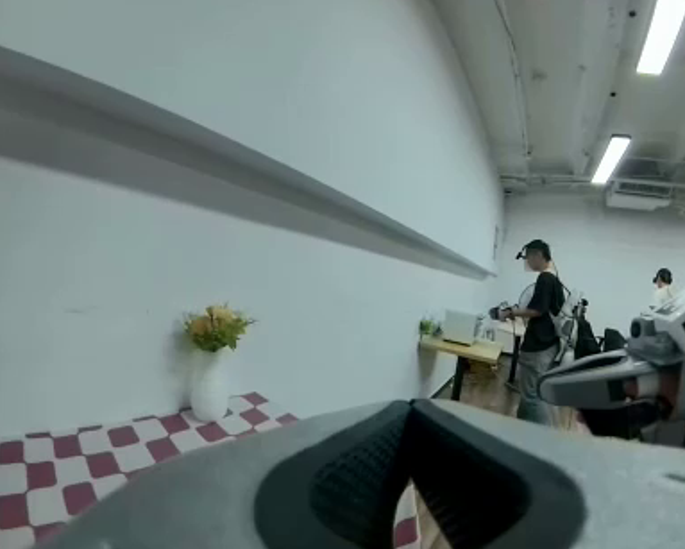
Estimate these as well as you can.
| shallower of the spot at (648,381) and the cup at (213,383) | spot at (648,381) |
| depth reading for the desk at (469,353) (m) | 1.81 |
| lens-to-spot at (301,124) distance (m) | 0.76 |
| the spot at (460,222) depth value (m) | 2.13 |
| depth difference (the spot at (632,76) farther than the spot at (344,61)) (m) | 0.46 |
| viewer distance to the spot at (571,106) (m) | 1.98 |
